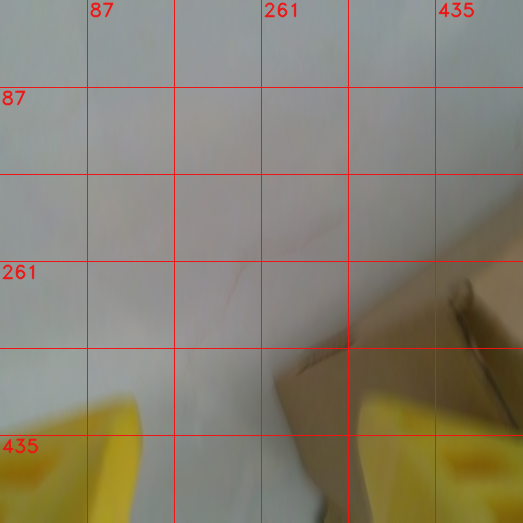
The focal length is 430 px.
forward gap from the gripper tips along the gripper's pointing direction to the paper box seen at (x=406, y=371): 0.7 in
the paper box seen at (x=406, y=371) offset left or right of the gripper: right 1.6 in
